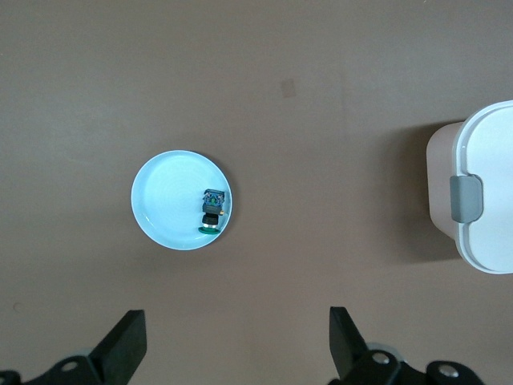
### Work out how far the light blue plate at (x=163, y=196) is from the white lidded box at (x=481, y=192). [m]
0.501 meters

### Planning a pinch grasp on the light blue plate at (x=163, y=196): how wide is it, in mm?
183 millimeters

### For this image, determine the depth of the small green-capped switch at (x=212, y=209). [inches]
21.7 inches

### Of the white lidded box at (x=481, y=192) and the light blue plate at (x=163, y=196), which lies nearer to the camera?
the white lidded box

